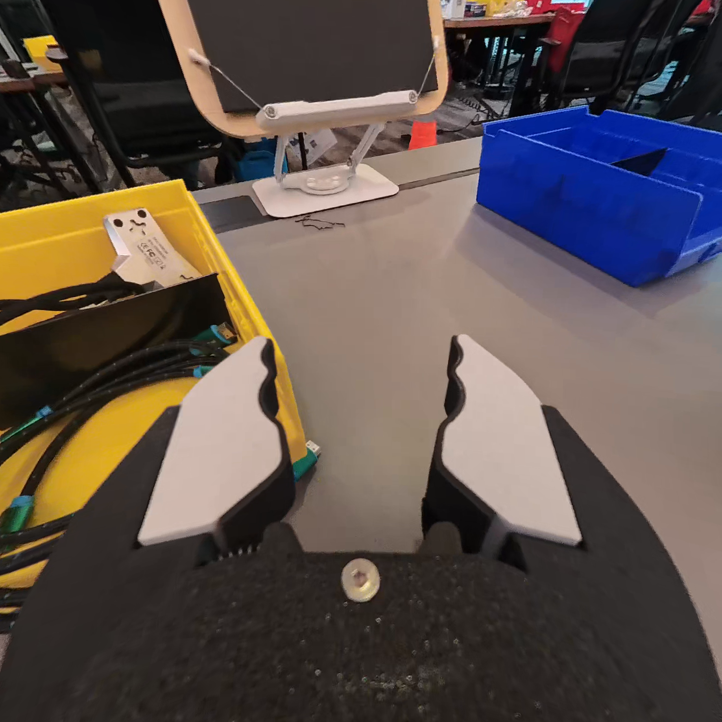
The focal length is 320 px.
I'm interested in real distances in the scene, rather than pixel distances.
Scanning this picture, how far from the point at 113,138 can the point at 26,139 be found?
0.969 feet

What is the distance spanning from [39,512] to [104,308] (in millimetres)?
139

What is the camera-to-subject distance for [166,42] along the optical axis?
3.981 ft

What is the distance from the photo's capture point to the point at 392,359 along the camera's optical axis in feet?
0.947

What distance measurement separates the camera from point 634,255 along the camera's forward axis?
33.1 cm

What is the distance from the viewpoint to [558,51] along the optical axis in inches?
87.32

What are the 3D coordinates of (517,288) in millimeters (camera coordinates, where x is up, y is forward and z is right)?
(81, 351, 175)

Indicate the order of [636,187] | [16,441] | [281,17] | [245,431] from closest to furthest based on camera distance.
[245,431] < [16,441] < [636,187] < [281,17]

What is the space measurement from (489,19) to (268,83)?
274.6 cm

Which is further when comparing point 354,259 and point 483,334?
point 354,259

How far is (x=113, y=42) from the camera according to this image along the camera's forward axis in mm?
1164

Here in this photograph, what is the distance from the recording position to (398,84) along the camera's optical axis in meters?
0.409

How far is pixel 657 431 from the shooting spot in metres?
0.233

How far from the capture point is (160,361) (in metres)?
0.266

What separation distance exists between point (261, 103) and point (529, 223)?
36.7 centimetres

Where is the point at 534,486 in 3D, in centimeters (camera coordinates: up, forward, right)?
(-2.7, 6.6, 3.7)

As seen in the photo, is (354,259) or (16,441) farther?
(354,259)

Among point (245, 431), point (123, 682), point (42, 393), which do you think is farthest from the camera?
point (42, 393)

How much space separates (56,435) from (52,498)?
1.75 inches

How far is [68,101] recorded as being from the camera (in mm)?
1819

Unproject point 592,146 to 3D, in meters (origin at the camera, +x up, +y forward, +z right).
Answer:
(0.337, 0.492, 0.365)

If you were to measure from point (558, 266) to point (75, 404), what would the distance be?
49.4cm

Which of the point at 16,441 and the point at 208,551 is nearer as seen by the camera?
the point at 208,551
